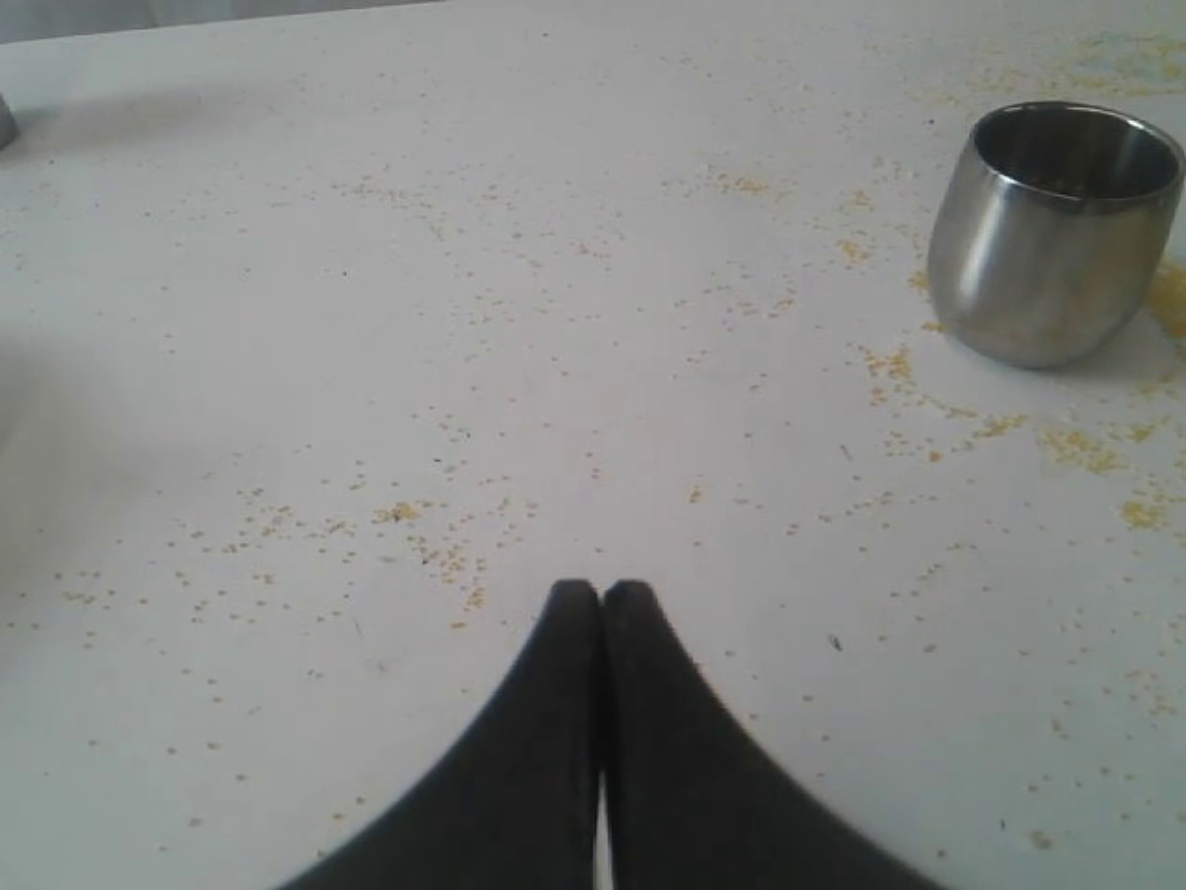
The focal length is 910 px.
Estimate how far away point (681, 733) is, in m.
0.080
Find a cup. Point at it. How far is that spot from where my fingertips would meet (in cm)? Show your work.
Where the fingertips would meet: pixel (602, 647), depth ~ 12.0 cm
Cup: pixel (1057, 214), depth ~ 29.2 cm
Ahead = object depth - fingertip depth = 29.2 - 12.0 = 17.2 cm
Right of the fingertips ~ 14.6 cm
Down from the fingertips ~ -9.2 cm
Straight-line distance = sqrt(ahead**2 + right**2 + down**2) = sqrt(17.2**2 + 14.6**2 + (-9.2)**2) = 24.4 cm
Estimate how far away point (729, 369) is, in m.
0.351
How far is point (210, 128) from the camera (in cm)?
53.4
